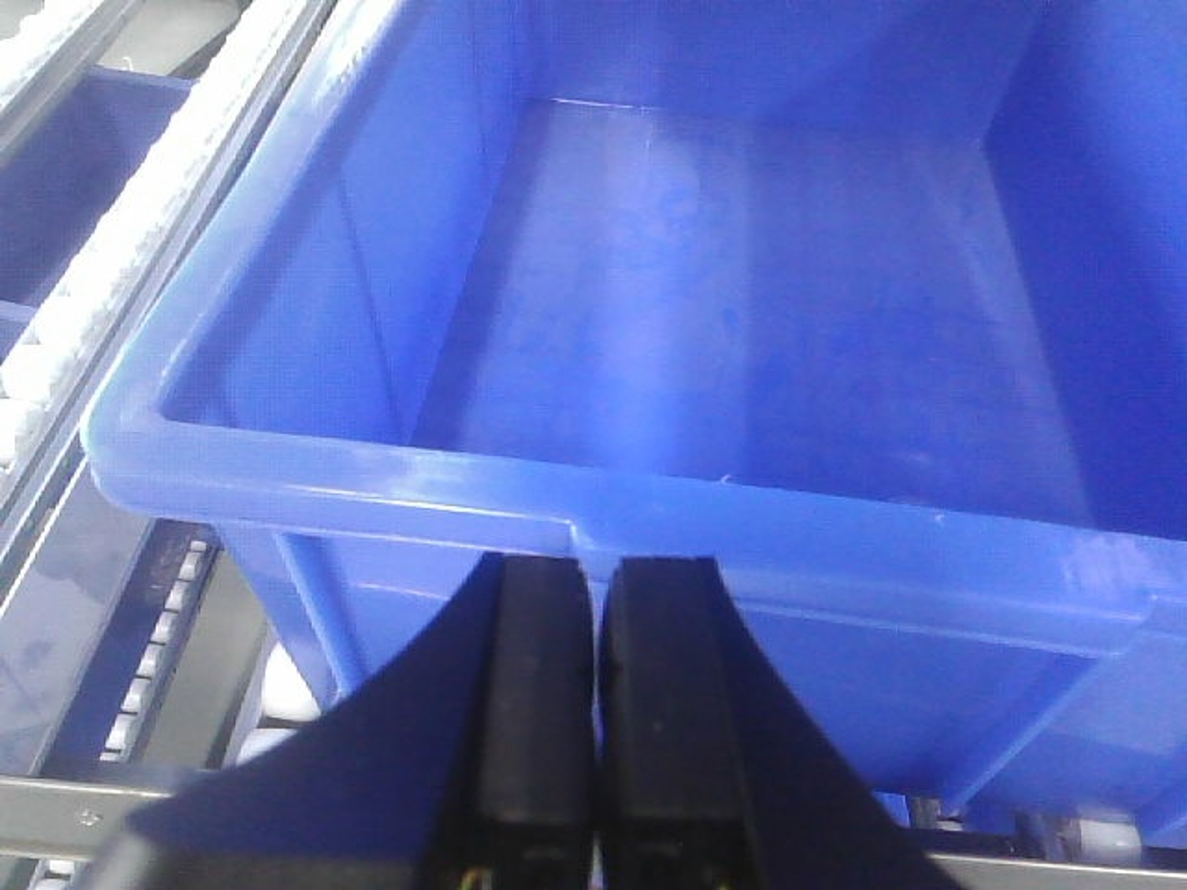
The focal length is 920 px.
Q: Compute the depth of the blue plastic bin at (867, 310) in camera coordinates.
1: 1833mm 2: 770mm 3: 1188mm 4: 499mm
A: 4
